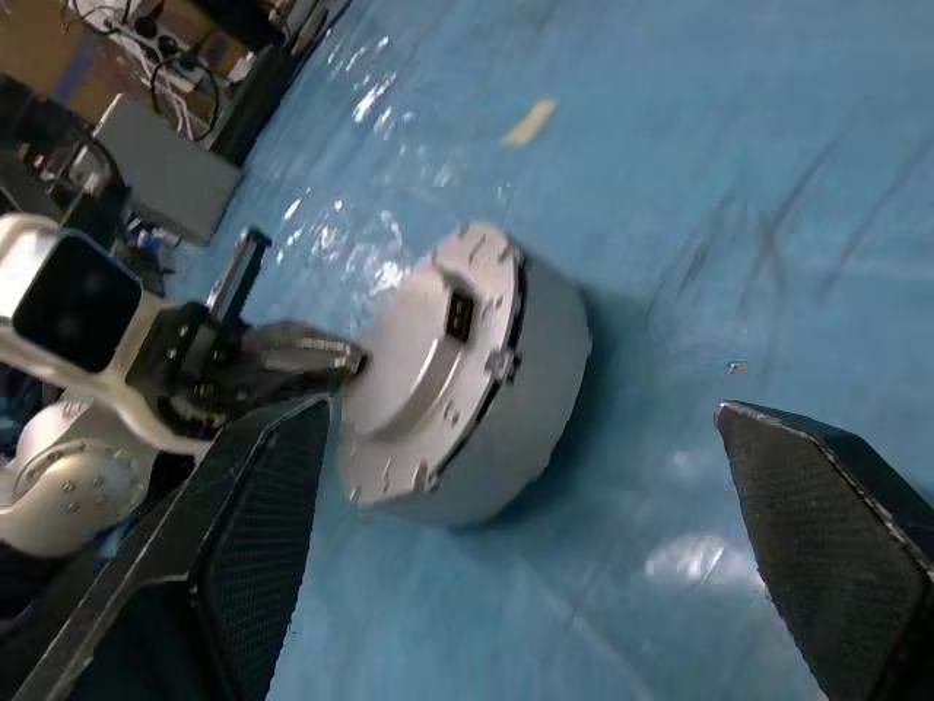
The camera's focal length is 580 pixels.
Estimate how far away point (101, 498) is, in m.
0.287
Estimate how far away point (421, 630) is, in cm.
18.5
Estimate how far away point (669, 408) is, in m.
0.152
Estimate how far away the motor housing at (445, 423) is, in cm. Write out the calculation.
Actual size ≈ 8.3 cm
Edges: (403, 517), (524, 250)
Size in the image = sqrt((524 - 403)^2 + (517 - 250)^2) = 293 px
Depth = focal length * actual size / size in the image = 580 * 8.3 / 293 = 16.4 cm
